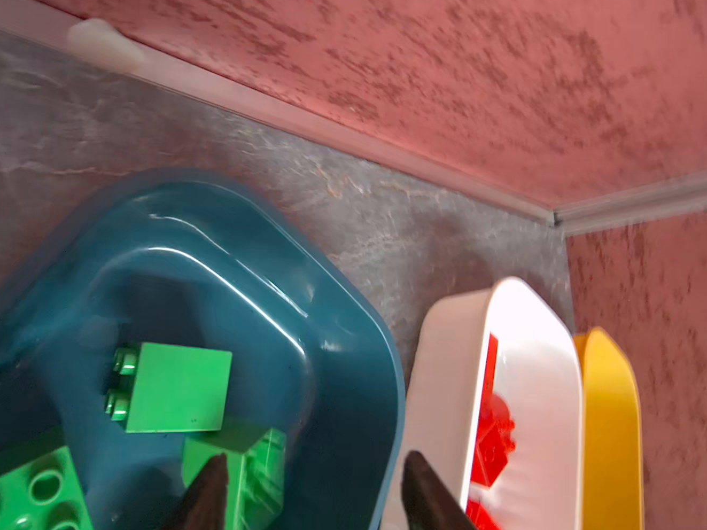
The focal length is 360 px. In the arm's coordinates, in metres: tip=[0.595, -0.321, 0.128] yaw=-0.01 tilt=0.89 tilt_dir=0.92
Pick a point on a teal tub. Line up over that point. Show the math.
Teal tub: pixel (250, 296)
Spot straight below the gripper: (206, 429)
Gap right in the image ≈ 0.030 m
Gap up in the image ≈ 0.058 m
Image right, in the arm's axes = (cos(yaw), sin(yaw)) = (cos(-0.01), sin(-0.01)) = (1.000, -0.010)
Image up, in the arm's axes = (-sin(yaw), cos(yaw)) = (0.010, 1.000)
Move = gap right * image right + gap up * image up = 0.030 * (1.000, -0.010) + 0.058 * (0.010, 1.000) = (0.031, 0.058) m
New position = tip + move = (0.595, -0.321) + (0.031, 0.058) = (0.626, -0.263) m
Distance to move = sqrt(0.031^2 + 0.058^2) = 0.066 m
Lined up to begin with (within 0.02 m)? 0.066 >= 0.02, so no
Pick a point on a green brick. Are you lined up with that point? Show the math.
Green brick: pixel (258, 477)
Spot straight below the gripper: (206, 429)
Gap right in the image ≈ 0.017 m
Gap up in the image ≈ -0.017 m
Image right, in the arm's axes = (cos(yaw), sin(yaw)) = (cos(-0.01), sin(-0.01)) = (1.000, -0.010)
Image up, in the arm's axes = (-sin(yaw), cos(yaw)) = (0.010, 1.000)
Move = gap right * image right + gap up * image up = 0.017 * (1.000, -0.010) + (-0.017) * (0.010, 1.000) = (0.017, -0.017) m
New position = tip + move = (0.595, -0.321) + (0.017, -0.017) = (0.612, -0.338) m
Distance to move = sqrt(0.017^2 + (-0.017)^2) = 0.024 m
Lined up (within 0.02 m)? 0.024 >= 0.02, so no
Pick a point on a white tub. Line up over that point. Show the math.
White tub: pixel (533, 372)
Spot straight below the gripper: (206, 429)
Gap right in the image ≈ 0.315 m
Gap up in the image ≈ 0.010 m
Image right, in the arm's axes = (cos(yaw), sin(yaw)) = (cos(-0.01), sin(-0.01)) = (1.000, -0.010)
Image up, in the arm's axes = (-sin(yaw), cos(yaw)) = (0.010, 1.000)
Move = gap right * image right + gap up * image up = 0.315 * (1.000, -0.010) + 0.010 * (0.010, 1.000) = (0.315, 0.007) m
New position = tip + move = (0.595, -0.321) + (0.315, 0.007) = (0.910, -0.314) m
Distance to move = sqrt(0.315^2 + 0.007^2) = 0.315 m
Lined up to begin with (within 0.02 m)? 0.315 >= 0.02, so no
